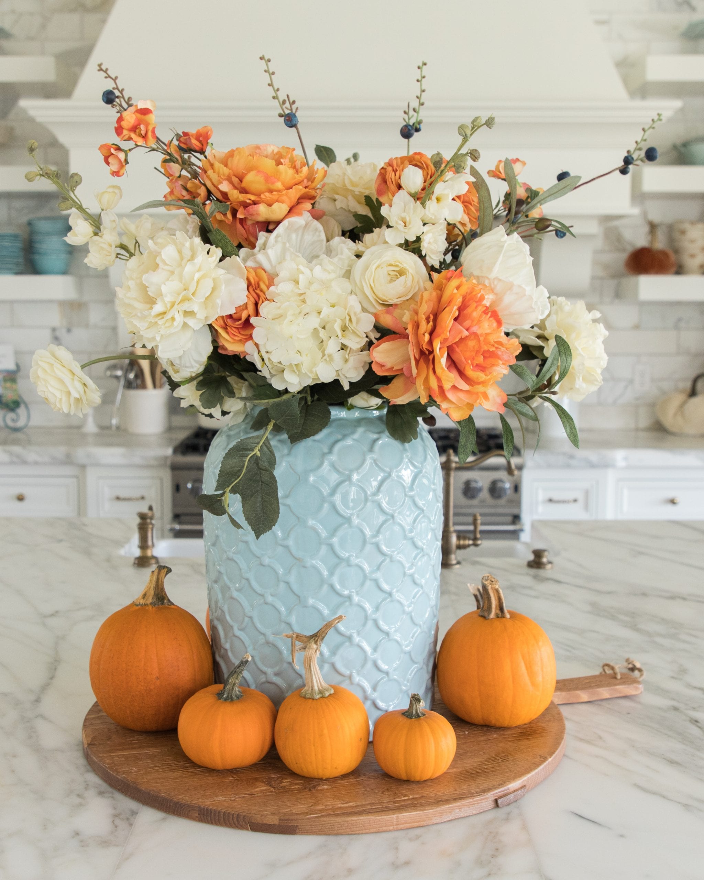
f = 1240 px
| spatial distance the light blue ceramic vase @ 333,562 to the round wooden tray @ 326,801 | 20.6 centimetres. |
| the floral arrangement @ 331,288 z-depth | 100.5 centimetres. |
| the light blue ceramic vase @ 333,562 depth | 111.3 centimetres. |
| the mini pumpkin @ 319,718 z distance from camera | 106.8 centimetres. |
